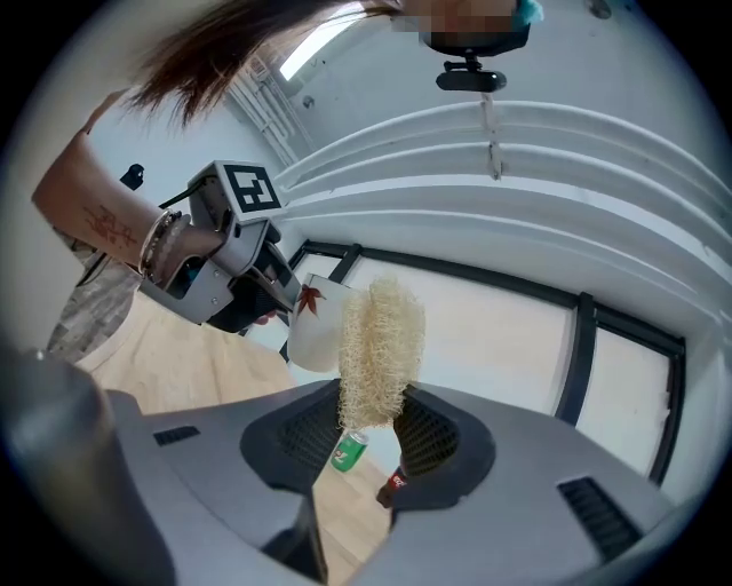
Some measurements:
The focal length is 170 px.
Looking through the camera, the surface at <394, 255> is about 1315 mm away.
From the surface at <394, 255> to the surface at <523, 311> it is 944 mm.
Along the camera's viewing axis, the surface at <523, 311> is 751 mm out.
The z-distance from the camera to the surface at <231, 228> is 114 mm.
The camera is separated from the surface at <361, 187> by 1149 mm.
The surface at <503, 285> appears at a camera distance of 843 mm.
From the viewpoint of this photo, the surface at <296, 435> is 61 mm away.
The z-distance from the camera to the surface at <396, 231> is 1142 mm.
